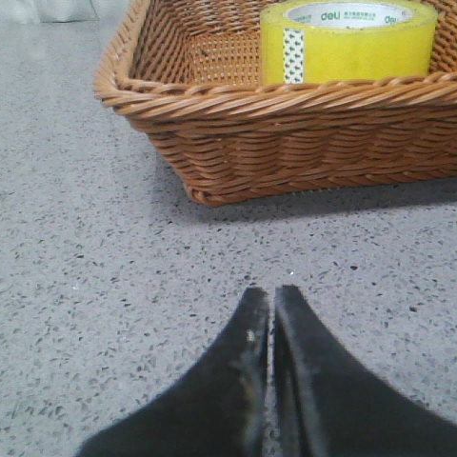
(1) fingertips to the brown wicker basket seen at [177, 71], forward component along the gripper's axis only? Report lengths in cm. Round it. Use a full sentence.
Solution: The remaining forward travel before the fingers are even with the brown wicker basket seen at [177, 71] is 25 centimeters.
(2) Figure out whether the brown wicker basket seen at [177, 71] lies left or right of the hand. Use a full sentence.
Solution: Measured against the claw, the brown wicker basket seen at [177, 71] lies left.
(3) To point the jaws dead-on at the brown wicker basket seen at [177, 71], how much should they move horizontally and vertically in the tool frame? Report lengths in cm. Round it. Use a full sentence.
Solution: The in-plane displacement from the gripper axis to the brown wicker basket seen at [177, 71] amounts to 6 centimeters to the left and 5 centimeters up.
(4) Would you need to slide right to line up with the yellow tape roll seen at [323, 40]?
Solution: yes
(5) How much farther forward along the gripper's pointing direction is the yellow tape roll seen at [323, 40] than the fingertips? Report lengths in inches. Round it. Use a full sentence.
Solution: The gripper's remaining advance to be level with the yellow tape roll seen at [323, 40] is 7 inches.
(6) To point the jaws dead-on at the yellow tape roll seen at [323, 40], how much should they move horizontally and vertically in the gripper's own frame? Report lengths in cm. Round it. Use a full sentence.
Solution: The alignment correction needed for the yellow tape roll seen at [323, 40] in the tool frame is 3 centimeters to the right and 7 centimeters up.
